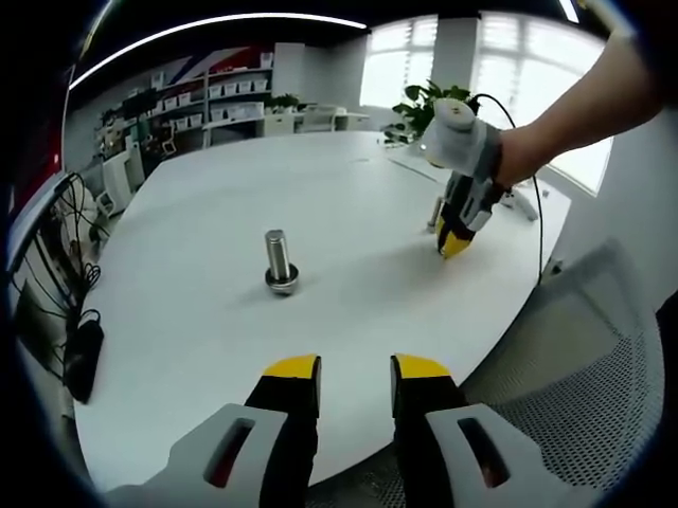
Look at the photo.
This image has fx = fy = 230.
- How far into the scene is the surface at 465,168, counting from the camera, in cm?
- 19.6 cm
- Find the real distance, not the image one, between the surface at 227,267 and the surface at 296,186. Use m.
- 0.263 m
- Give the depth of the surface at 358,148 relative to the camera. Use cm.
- 79.1 cm
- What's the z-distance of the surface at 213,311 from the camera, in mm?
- 199 mm
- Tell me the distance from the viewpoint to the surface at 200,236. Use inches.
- 11.6 in
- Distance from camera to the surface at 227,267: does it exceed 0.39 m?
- nope
